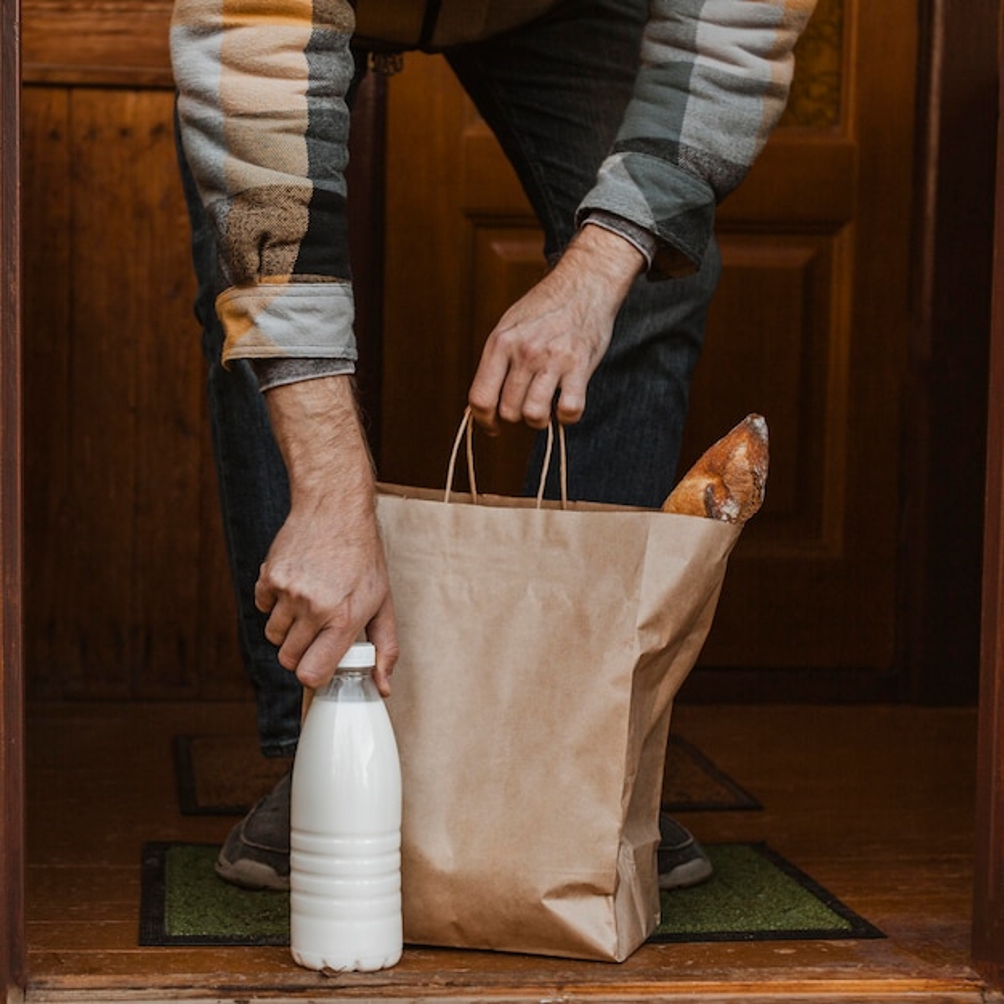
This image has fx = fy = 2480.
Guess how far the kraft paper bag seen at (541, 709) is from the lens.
6.1 ft or so.
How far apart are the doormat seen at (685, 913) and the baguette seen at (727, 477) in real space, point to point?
About 1.3 ft, straight-line.
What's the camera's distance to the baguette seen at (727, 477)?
Maybe 6.2 ft.
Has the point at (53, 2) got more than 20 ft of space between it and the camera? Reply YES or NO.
NO
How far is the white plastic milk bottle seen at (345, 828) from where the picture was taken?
6.0 ft or so.
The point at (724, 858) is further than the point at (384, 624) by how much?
Close to 1.4 ft.
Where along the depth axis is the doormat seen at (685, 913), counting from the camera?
Roughly 6.8 ft from the viewpoint.
